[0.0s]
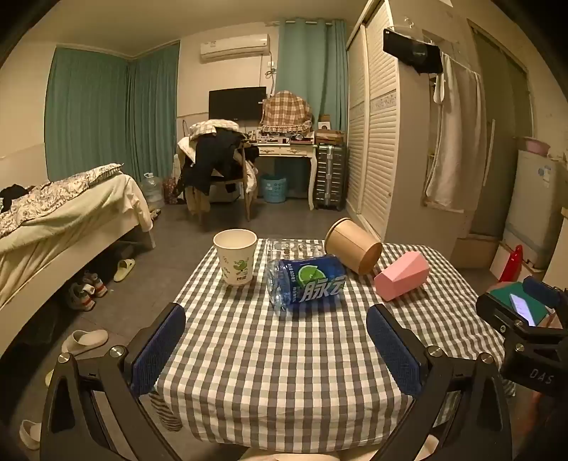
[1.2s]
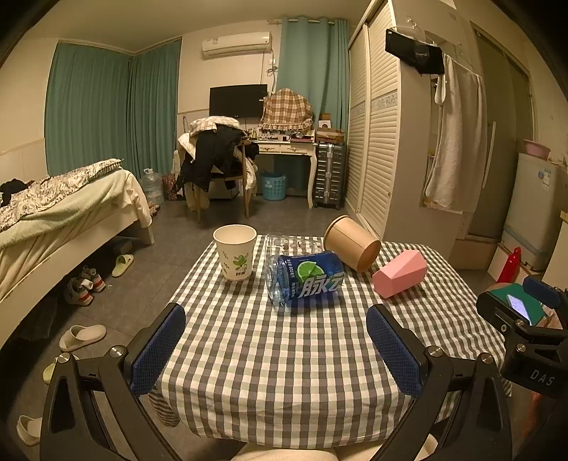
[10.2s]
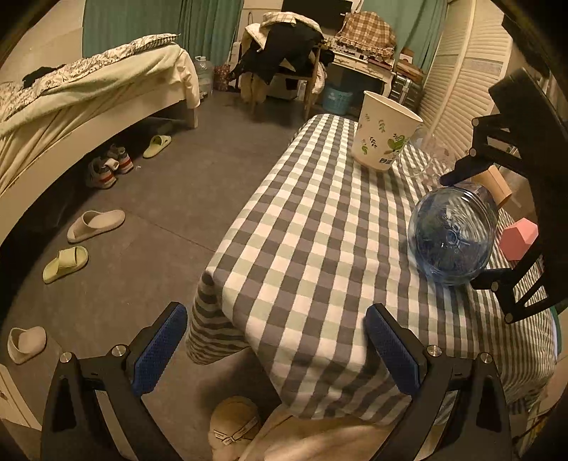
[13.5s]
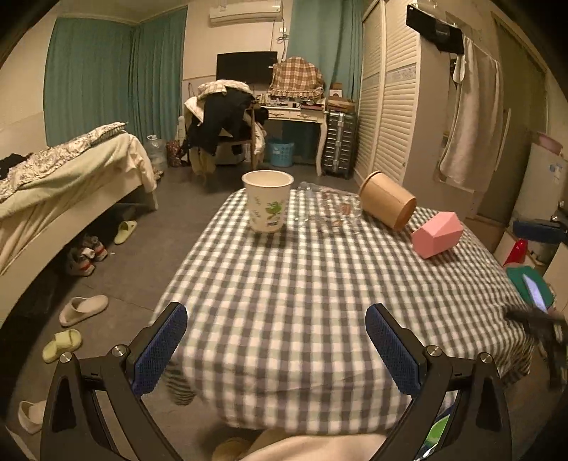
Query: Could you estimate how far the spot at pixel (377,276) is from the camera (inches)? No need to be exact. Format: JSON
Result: {"estimate_in": 10}
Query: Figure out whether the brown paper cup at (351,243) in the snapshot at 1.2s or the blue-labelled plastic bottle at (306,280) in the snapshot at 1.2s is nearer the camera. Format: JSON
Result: {"estimate": "blue-labelled plastic bottle"}
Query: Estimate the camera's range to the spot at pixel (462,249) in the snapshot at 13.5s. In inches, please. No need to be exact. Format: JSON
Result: {"estimate_in": 12}
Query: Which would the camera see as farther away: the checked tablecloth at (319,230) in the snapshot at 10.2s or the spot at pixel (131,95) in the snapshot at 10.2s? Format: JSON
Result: {"estimate": "spot at pixel (131,95) in the snapshot at 10.2s"}
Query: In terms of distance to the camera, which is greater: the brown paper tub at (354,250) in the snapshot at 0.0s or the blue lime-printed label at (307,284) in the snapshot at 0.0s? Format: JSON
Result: {"estimate": "brown paper tub"}
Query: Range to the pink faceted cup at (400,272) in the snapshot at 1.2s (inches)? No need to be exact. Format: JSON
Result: {"estimate_in": 12}
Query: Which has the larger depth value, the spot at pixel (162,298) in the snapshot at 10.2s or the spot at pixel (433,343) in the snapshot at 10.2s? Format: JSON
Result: {"estimate": "spot at pixel (162,298) in the snapshot at 10.2s"}
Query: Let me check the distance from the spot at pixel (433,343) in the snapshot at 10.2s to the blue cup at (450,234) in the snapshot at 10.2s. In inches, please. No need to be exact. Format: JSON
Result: {"estimate_in": 3}
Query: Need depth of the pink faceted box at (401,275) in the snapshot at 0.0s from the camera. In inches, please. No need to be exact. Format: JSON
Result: {"estimate_in": 12}
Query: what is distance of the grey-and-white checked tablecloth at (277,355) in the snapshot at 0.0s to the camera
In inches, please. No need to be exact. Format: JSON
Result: {"estimate_in": 9}
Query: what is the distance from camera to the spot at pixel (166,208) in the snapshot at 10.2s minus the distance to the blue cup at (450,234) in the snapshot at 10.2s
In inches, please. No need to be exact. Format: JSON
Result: {"estimate_in": 27}
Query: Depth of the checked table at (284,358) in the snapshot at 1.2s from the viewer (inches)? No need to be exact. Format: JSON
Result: {"estimate_in": 9}
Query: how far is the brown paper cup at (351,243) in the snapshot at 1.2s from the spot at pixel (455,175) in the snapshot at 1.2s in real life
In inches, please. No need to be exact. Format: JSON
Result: {"estimate_in": 44}
